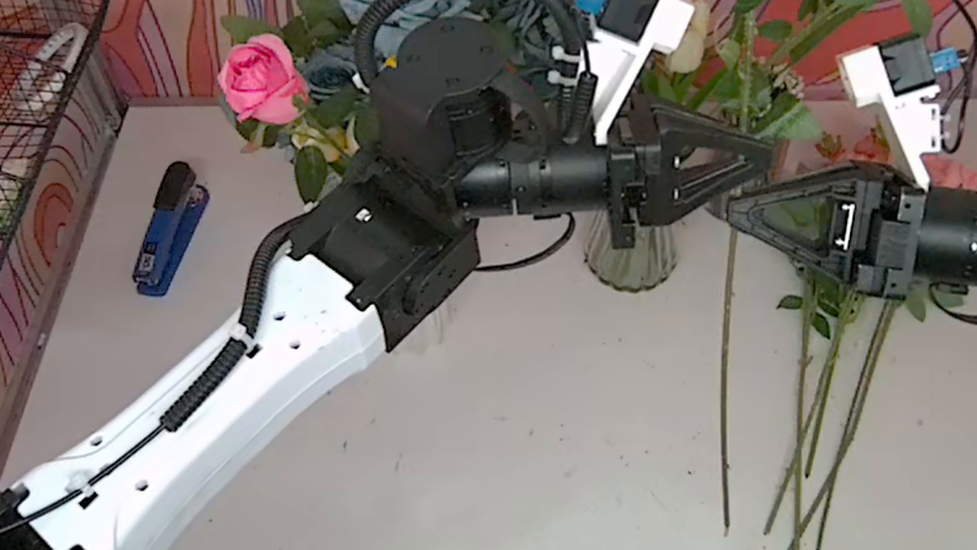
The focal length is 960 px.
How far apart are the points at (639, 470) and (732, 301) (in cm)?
36.0
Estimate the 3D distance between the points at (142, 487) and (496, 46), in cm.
26.9
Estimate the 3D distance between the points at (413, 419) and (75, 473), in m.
0.539
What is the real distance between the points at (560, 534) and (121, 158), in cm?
70.9
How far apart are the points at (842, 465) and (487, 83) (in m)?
0.625
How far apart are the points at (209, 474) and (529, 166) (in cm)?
23.1
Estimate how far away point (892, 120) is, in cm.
54.9
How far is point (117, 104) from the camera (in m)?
1.234
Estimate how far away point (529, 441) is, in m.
0.938
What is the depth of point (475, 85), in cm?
48.2
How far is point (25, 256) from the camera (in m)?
1.064
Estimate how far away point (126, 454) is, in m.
0.436
